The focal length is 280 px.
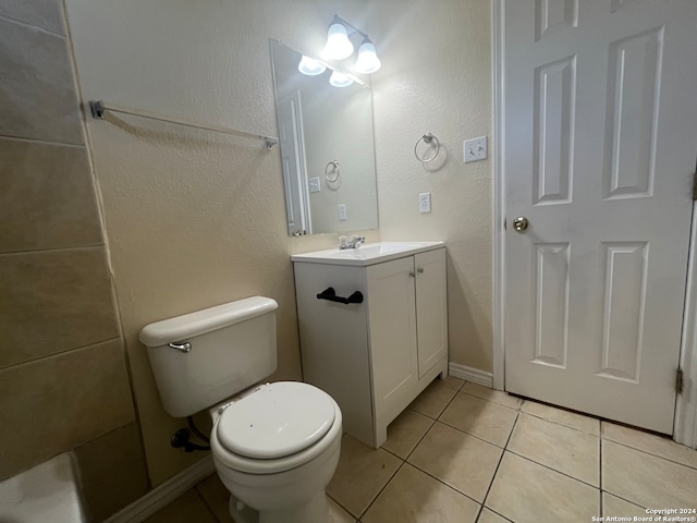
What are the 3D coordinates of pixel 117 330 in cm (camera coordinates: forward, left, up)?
(89, 73, -22)

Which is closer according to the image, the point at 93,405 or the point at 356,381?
the point at 93,405

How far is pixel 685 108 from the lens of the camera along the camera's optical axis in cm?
96

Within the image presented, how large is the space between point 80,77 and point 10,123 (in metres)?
0.22

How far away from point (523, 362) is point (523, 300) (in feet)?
1.05

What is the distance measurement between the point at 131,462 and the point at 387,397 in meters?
0.93

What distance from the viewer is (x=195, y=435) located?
108cm

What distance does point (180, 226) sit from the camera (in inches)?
40.3

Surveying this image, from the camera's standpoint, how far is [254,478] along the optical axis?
0.67 meters

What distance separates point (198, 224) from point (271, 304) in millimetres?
409

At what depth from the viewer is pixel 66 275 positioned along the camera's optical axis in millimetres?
806

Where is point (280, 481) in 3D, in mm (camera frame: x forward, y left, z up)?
(669, 161, -520)

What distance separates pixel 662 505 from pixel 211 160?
6.25ft

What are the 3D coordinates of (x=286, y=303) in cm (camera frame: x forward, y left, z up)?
(136, 30, -20)

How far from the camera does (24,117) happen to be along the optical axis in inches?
28.6

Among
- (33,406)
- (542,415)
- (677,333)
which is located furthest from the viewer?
(542,415)

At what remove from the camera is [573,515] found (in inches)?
34.1

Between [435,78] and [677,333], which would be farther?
[435,78]

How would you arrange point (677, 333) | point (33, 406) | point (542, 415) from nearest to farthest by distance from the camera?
point (33, 406) < point (677, 333) < point (542, 415)

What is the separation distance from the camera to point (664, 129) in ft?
3.28

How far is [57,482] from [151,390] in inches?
11.1

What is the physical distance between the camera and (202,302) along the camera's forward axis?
108 centimetres

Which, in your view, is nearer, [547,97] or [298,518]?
[298,518]
